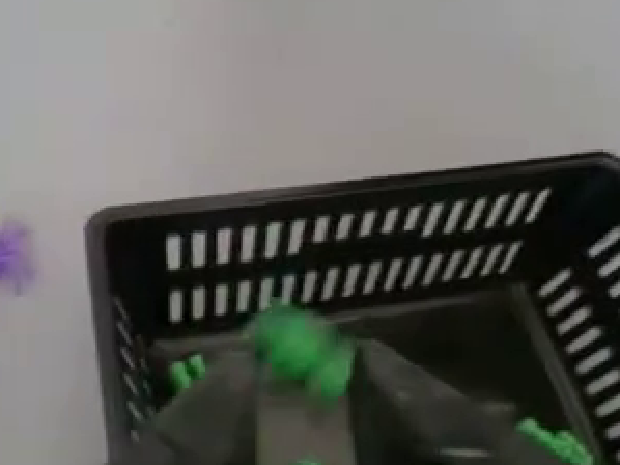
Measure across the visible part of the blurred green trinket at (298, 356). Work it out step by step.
Real size ≈ 2.2 cm
Endpoints: (285, 381), (319, 317)
Apparent size = √((319 - 285)² + (381 - 317)²) = 72 px
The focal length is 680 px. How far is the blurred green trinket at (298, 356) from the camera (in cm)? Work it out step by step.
Distance from the camera = focal length × real size / apparent size = 680 × 2.2 / 72 = 20.8 cm
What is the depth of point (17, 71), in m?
0.26
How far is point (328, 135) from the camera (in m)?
0.26
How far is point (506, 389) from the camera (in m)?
0.21
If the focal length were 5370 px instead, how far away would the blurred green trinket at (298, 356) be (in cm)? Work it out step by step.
Distance from the camera = focal length × real size / apparent size = 5370 × 2.2 / 72 = 164.1 cm
